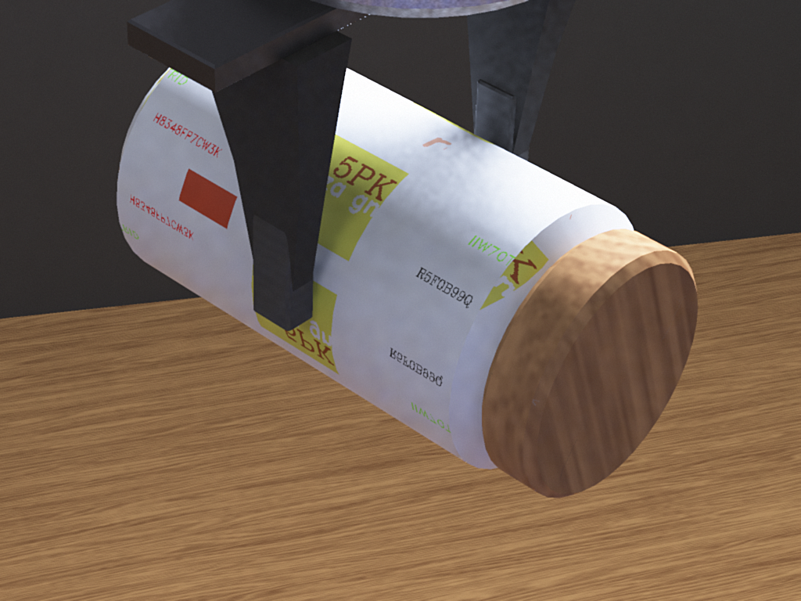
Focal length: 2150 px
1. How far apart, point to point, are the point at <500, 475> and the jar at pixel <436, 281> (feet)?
7.0 feet.
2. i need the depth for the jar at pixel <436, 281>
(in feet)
1.5 feet.
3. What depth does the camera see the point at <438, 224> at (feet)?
1.5 feet.
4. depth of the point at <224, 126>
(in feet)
1.4 feet.
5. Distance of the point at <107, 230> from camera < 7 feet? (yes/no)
No.
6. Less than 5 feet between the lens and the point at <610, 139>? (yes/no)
No.
